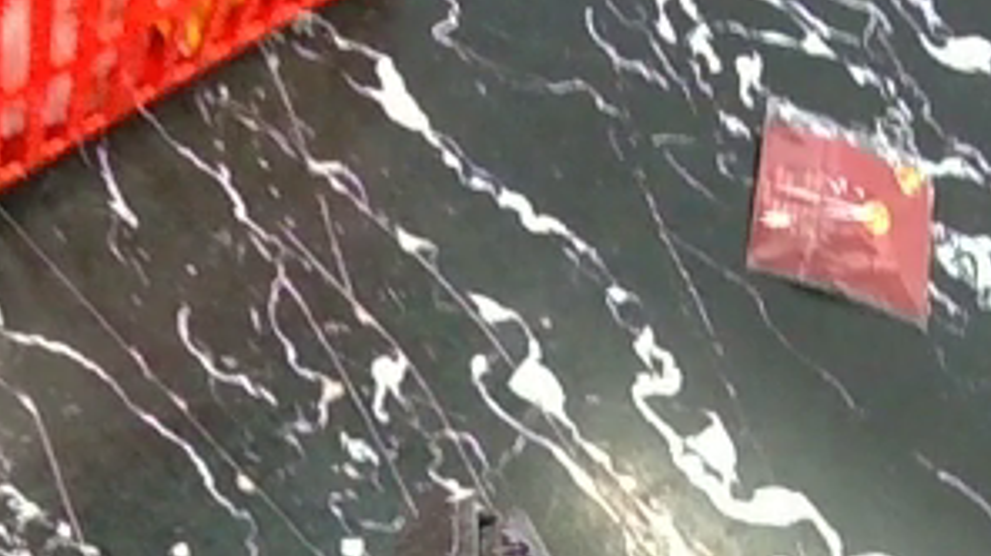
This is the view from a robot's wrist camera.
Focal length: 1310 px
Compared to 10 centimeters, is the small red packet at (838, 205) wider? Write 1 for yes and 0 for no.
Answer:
0
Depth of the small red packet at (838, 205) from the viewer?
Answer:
0.467 meters
